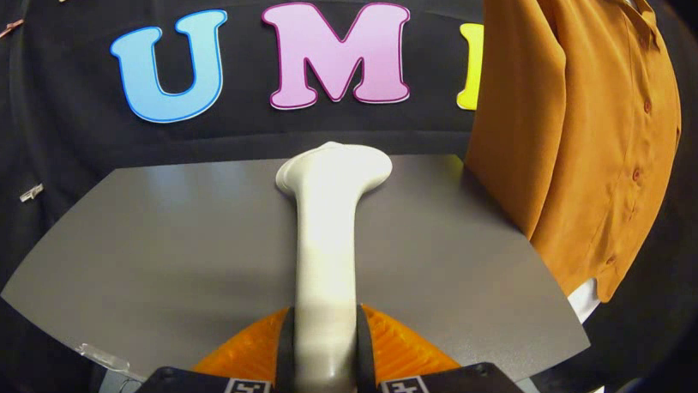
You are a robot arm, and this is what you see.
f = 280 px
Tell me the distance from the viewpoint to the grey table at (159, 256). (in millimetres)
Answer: 200 mm
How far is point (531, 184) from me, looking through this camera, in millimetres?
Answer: 215 mm
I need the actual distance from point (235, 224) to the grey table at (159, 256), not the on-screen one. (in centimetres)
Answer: 8.0 cm
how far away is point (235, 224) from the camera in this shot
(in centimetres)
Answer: 24.3 cm
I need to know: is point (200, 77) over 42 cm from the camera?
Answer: yes
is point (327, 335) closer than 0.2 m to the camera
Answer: yes
